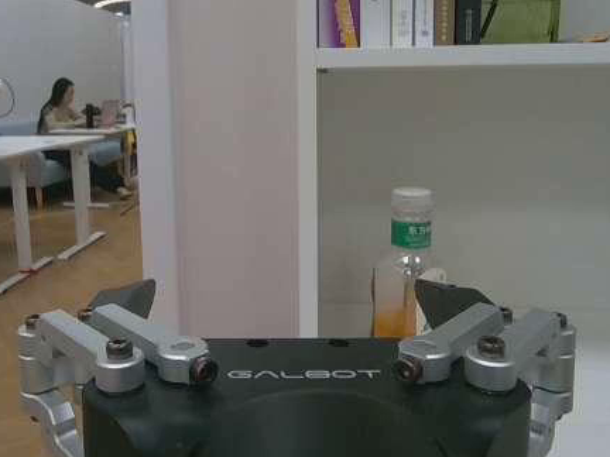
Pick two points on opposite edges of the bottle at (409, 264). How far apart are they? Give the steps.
True size ≈ 4.4 cm
Endpoints: (383, 259), (428, 268)
Apparent size = √((428 - 383)² + (268 - 259)²) = 46 px
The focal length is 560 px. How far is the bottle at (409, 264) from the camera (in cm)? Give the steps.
Distance = focal length · true size / apparent size = 560 · 4.4 / 46 = 53.6 cm
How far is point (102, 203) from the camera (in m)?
5.108
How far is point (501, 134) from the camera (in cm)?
73.9
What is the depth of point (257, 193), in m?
0.802
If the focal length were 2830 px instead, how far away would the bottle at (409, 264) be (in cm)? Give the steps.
Distance = focal length · true size / apparent size = 2830 · 4.4 / 46 = 270.7 cm
